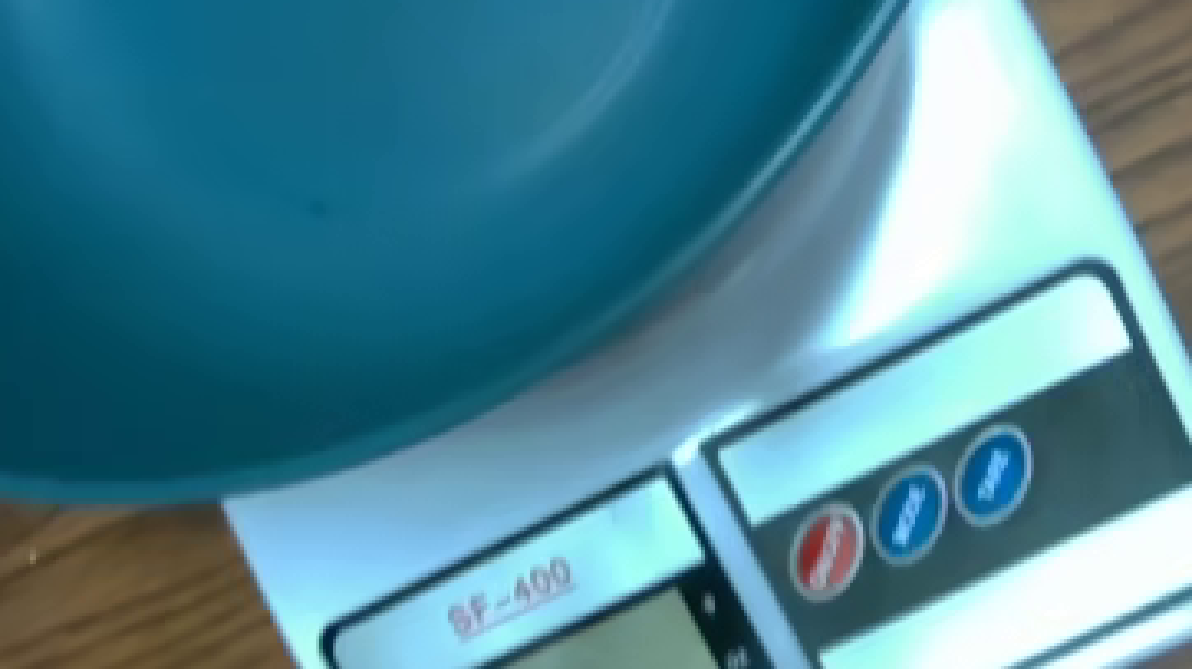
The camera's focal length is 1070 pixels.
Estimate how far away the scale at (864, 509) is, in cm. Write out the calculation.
Real size ≈ 15.1 cm
Edges: (292, 646), (1135, 241)
Size in pixels = √((1135 - 292)² + (646 - 241)²) = 935 px
Distance = focal length · real size / size in pixels = 1070 · 15.1 / 935 = 17.3 cm
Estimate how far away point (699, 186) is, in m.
0.135
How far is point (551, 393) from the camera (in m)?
0.172
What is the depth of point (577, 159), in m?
0.158
